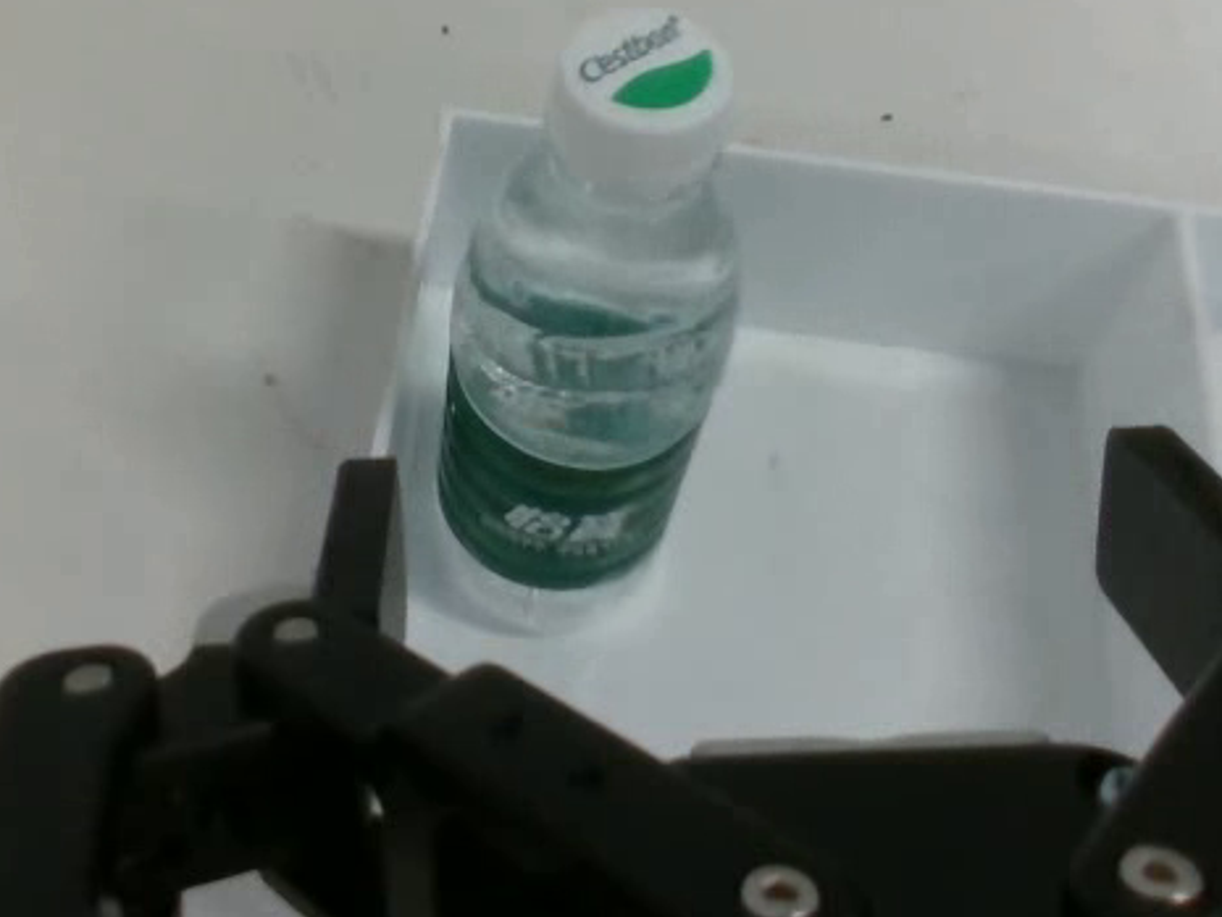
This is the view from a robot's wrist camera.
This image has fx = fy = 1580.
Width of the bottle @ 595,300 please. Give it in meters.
0.055 meters
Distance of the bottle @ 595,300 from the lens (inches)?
11.5 inches
